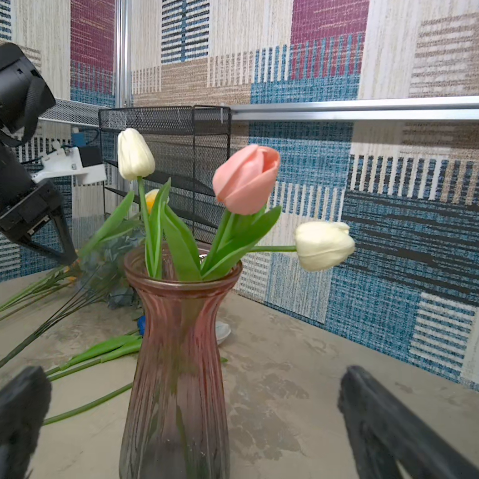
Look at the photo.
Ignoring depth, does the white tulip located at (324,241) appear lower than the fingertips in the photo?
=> no
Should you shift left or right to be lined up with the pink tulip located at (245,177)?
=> right
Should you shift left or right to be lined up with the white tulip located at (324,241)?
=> right
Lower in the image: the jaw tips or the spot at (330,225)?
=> the jaw tips
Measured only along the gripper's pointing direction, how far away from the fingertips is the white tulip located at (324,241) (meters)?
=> 0.129m
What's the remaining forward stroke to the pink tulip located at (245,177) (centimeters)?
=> 10.0cm
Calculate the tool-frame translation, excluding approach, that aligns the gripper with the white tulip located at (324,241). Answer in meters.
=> right by 0.098m, then down by 0.031m
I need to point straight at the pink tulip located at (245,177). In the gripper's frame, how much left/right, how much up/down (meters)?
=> right by 0.031m, then up by 0.027m
